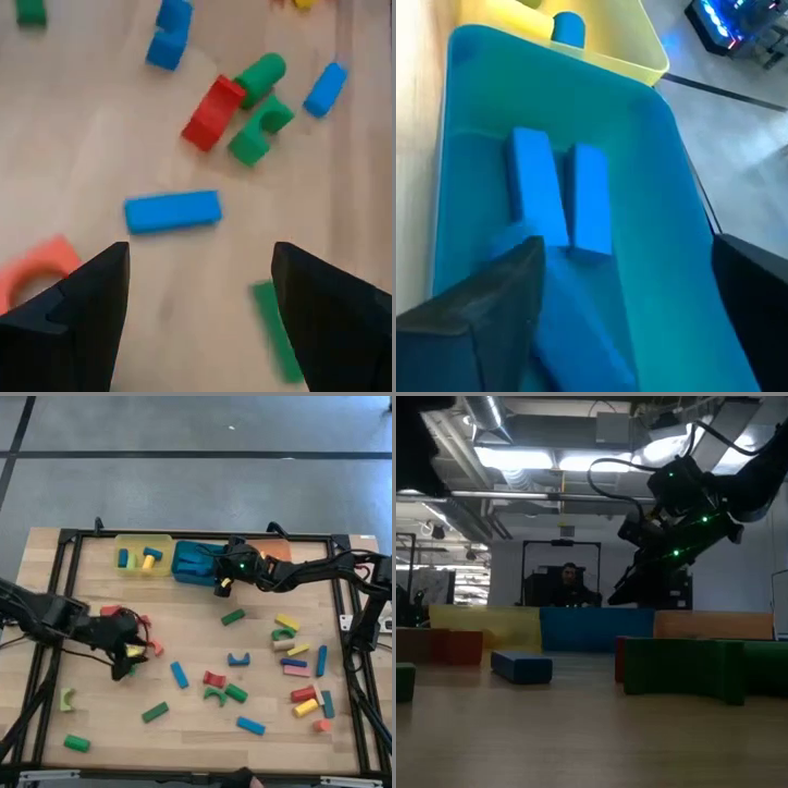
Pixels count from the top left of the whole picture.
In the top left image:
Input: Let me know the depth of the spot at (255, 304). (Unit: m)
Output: 0.28 m
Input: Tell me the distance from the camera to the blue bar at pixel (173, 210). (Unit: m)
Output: 0.27 m
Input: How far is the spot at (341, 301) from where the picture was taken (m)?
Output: 0.07 m
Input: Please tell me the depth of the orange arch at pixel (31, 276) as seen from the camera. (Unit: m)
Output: 0.21 m
